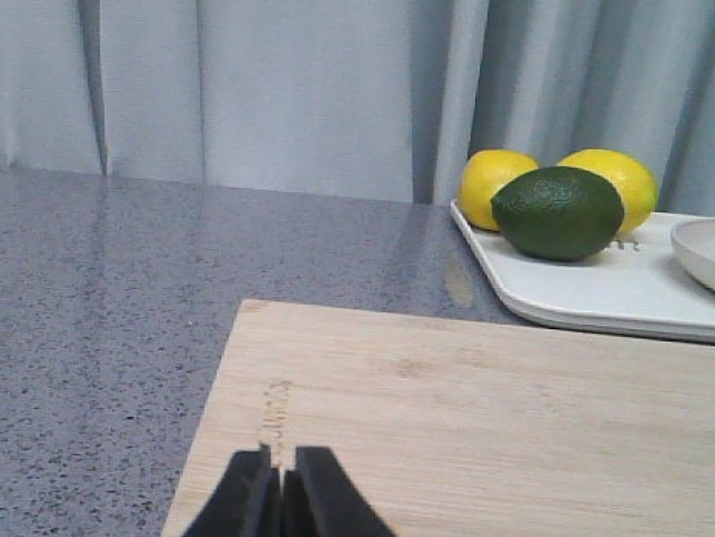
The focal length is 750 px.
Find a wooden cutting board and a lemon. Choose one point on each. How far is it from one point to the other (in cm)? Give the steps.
Wooden cutting board: at (578, 479), depth ≈ 25.3 cm
Lemon: at (489, 168), depth ≈ 56.9 cm
Gap across the image ≈ 17.8 cm
Depth gap = 56.9 − 25.3 = 31.6 cm
Straight-line distance = √(gap across the image² + depth gap²) = √(17.8² + 31.6²) = 36.3 cm
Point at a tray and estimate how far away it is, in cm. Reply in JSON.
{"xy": [629, 288], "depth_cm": 49.0}
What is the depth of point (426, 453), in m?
0.261
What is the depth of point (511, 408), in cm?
29.7
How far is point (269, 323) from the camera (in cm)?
35.4
